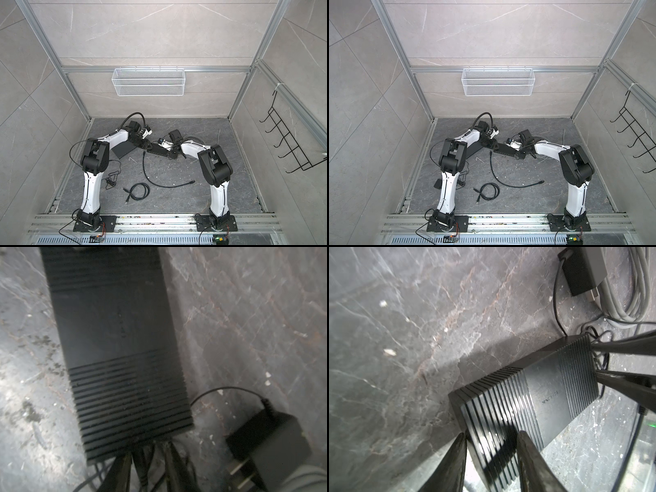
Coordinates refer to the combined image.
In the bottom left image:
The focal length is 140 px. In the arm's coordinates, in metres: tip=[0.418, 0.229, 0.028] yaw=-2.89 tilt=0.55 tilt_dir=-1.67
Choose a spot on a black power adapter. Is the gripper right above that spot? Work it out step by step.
Black power adapter: pixel (269, 438)
Going straight down, the gripper lands at: (144, 438)
Error right in the picture ~ 0.090 m
Error up in the picture ~ 0.003 m
Picture right, in the arm's axes = (cos(yaw), sin(yaw)) = (cos(-2.89), sin(-2.89)) = (-0.969, -0.249)
Picture up, in the arm's axes = (-sin(yaw), cos(yaw)) = (0.249, -0.969)
Move = error right * picture right + error up * picture up = 0.090 * (-0.969, -0.249) + 0.003 * (0.249, -0.969) = (-0.086, -0.025) m
New position = tip + move = (0.418, 0.229) + (-0.086, -0.025) = (0.332, 0.204) m
Length of the move = sqrt((-0.086)**2 + (-0.025)**2) = 0.090 m
Lined up (within 0.02 m)? 0.090 >= 0.02, so no
